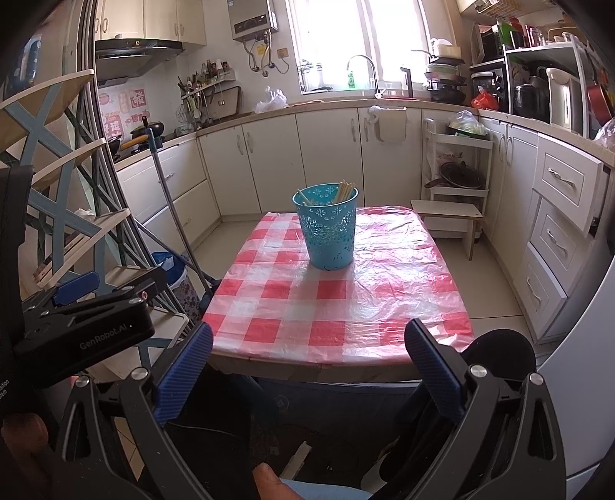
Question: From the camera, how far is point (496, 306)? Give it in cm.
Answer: ~79.6 cm

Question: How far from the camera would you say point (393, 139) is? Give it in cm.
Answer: ~111.1 cm

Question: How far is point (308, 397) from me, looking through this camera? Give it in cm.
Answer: ~66.1 cm

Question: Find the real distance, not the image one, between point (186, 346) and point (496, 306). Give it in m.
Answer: ~1.149 m

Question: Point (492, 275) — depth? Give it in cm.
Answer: ~93.7 cm

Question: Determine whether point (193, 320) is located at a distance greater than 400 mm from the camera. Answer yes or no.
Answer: yes

